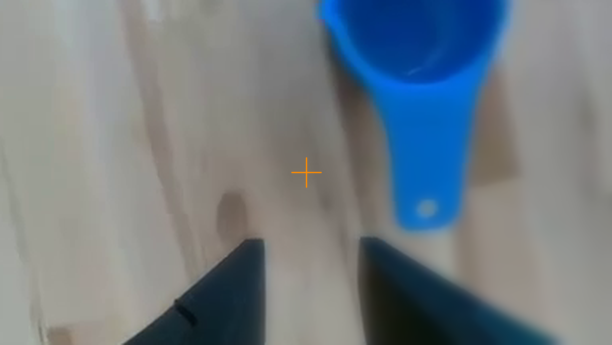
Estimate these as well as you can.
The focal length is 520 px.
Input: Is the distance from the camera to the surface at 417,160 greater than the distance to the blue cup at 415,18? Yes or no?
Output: No
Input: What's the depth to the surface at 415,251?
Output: 27.8cm
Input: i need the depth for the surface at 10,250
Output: 26.4cm
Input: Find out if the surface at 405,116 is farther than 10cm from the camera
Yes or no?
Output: Yes
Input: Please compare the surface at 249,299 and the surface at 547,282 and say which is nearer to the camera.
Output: The surface at 249,299
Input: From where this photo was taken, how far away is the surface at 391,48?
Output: 26.9cm
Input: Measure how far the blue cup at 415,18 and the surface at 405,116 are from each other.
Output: 6.9cm
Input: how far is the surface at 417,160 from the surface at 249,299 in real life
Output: 16.6cm
